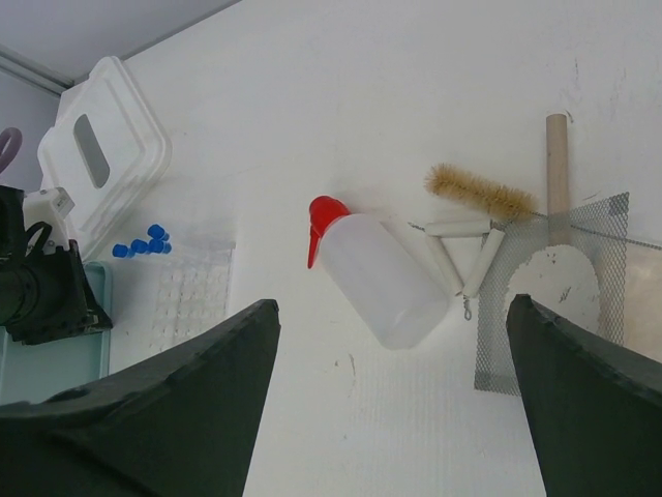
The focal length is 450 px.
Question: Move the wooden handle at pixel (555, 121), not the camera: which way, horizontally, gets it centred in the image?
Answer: Left.

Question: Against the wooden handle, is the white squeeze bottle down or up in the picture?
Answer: Down.

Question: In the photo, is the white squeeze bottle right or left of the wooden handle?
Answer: Left.

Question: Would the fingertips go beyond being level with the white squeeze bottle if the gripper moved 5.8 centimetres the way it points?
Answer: No.

